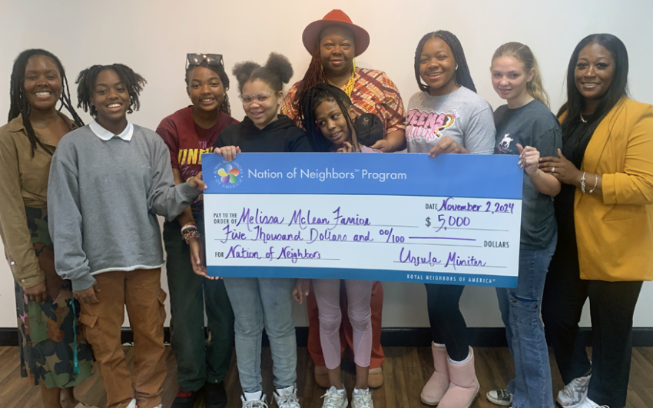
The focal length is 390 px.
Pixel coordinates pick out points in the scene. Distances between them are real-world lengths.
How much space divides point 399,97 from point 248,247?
919 millimetres

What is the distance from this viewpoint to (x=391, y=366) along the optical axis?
2.14m

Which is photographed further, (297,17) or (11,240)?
(297,17)

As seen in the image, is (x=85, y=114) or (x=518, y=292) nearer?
(x=518, y=292)

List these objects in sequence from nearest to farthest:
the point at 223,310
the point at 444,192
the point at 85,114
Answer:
the point at 444,192, the point at 223,310, the point at 85,114

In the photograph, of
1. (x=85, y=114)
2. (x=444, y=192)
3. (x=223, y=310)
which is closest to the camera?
(x=444, y=192)

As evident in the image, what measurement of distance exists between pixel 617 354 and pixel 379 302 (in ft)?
3.31

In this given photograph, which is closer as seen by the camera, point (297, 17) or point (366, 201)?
point (366, 201)

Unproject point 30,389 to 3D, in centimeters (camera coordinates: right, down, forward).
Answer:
(-151, 94, 199)

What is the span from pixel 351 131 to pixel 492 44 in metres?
1.04

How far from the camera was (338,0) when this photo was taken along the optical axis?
201 centimetres

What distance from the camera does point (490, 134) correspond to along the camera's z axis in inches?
59.8

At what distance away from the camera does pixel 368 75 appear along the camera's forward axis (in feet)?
5.59

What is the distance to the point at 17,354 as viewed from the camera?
2318 millimetres

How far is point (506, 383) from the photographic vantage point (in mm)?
1979

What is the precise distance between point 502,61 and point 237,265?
1.32 meters

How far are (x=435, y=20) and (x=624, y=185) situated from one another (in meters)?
1.17

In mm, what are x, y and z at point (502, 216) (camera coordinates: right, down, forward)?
(656, 46, 1455)

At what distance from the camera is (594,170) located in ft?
4.94

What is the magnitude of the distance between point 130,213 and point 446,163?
1.23m

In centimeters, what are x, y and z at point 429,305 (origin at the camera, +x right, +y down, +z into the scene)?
(47, 47, 180)

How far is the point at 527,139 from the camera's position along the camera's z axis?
4.80 feet

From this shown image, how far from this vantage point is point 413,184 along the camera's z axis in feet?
4.85
